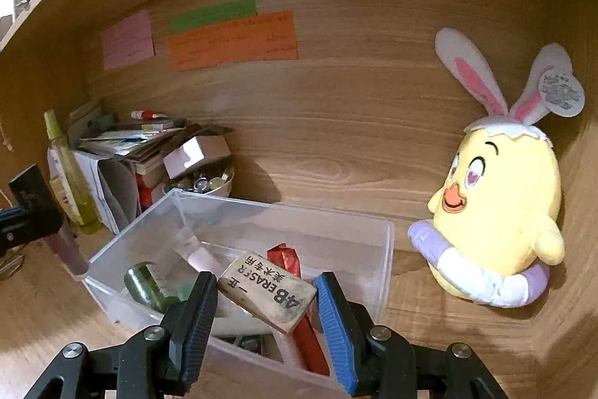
Query: Would a leftward swipe starting at the yellow chick plush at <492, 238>, as seen by the camera, head toward the worn eraser block at <278, 298>?
Result: yes
Query: Numbering the items starting from the image's left edge, which gets number 1, the worn eraser block at <278, 298> or the yellow chick plush?
Result: the worn eraser block
